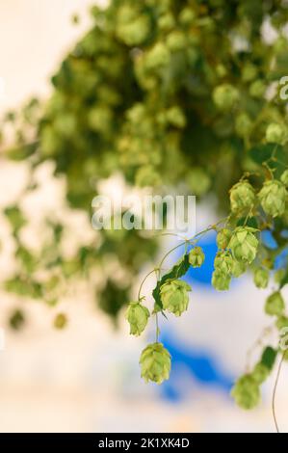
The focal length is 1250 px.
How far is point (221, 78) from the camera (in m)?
1.514
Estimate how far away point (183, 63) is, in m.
1.466
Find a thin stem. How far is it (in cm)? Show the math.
Position in the image: (190, 240)
Edges: (158, 266), (225, 217)
Size in the image = √((225 − 158)² + (266 − 217)²) = 83 px
Actual size ≈ 6.8 cm
Distance = focal length × actual size ÷ size in the image = 1250 × 6.8 ÷ 83 = 102.4 cm
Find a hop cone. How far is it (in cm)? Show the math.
Position in the image: (244, 244)
Edges: (243, 226), (245, 262)
Size in the image = √((245 − 243)² + (262 − 226)²) = 36 px
Actual size ≈ 2.8 cm
Distance = focal length × actual size ÷ size in the image = 1250 × 2.8 ÷ 36 = 97.2 cm
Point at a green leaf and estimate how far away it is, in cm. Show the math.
Position in the image: (170, 276)
Edges: (154, 311), (187, 253)
Size in the image = √((187 − 154)² + (311 − 253)²) = 67 px
Actual size ≈ 5.4 cm
Distance = focal length × actual size ÷ size in the image = 1250 × 5.4 ÷ 67 = 100.7 cm
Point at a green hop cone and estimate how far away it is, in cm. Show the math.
Position in the image: (155, 363)
Edges: (155, 343), (155, 382)
Size in the image = 382 − 343 = 39 px
Actual size ≈ 3.0 cm
Distance = focal length × actual size ÷ size in the image = 1250 × 3.0 ÷ 39 = 96.2 cm
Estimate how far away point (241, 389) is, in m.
1.262
